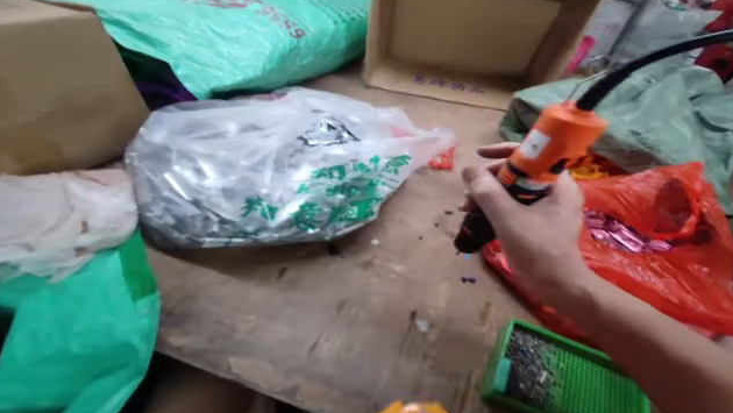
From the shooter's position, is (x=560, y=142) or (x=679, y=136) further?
(x=679, y=136)

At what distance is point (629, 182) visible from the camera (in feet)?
1.300

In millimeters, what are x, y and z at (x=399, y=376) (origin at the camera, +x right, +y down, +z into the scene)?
(35, 202, 379)

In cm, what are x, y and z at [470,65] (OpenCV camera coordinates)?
(28.1, -50.9, 91.2)

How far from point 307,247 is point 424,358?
19.9 cm

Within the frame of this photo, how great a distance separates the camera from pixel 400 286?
44.8cm

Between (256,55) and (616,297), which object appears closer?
(616,297)

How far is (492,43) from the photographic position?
34.69 inches

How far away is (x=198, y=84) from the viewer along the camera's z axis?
0.519 metres

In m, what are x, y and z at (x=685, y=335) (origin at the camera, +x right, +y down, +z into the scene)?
(0.204, 0.110, 0.229)

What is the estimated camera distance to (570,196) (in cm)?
24.5

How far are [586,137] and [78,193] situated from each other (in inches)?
18.79

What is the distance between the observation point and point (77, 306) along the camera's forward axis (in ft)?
1.333

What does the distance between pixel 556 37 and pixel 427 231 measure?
23.74 inches

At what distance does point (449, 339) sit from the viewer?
40.7cm

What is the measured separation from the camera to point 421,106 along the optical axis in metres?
0.741

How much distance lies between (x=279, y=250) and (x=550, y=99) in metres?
0.480

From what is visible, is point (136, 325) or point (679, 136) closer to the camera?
point (136, 325)

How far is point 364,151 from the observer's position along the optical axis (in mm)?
480

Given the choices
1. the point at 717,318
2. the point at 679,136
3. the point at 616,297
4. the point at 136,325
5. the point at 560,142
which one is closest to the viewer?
the point at 560,142

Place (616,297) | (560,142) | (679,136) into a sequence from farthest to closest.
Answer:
1. (679,136)
2. (616,297)
3. (560,142)

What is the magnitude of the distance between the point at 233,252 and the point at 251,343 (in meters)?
0.130

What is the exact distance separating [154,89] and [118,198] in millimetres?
270
